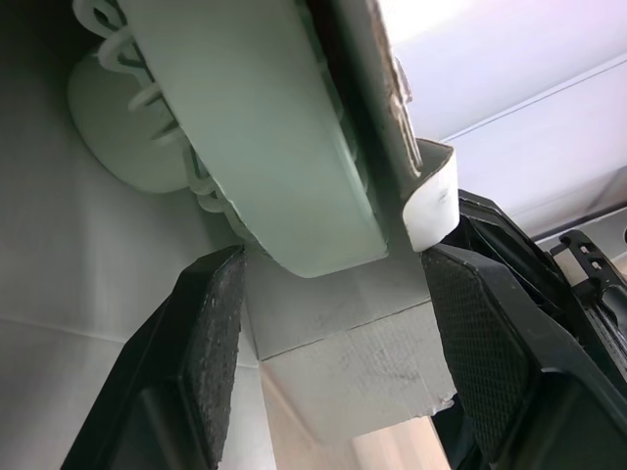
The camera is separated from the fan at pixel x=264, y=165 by 69 millimeters.
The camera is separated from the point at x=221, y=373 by 74 millimeters.
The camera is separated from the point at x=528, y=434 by 61 millimeters.
